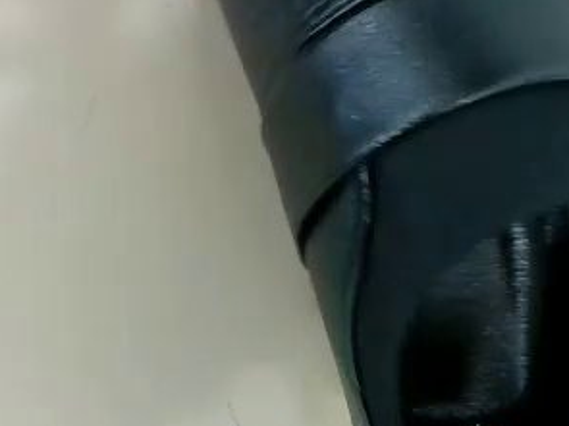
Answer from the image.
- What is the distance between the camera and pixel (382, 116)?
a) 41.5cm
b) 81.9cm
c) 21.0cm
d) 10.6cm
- d
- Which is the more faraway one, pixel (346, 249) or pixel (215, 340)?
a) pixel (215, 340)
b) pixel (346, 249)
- a
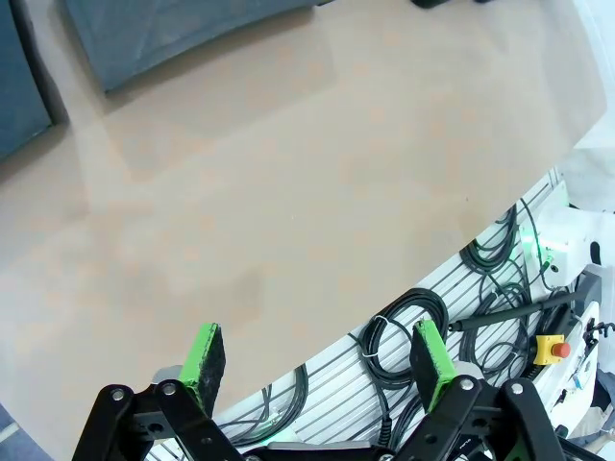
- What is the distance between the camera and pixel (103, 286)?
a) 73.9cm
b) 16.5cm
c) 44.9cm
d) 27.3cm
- d
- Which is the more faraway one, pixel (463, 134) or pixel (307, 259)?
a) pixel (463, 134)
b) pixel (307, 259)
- a
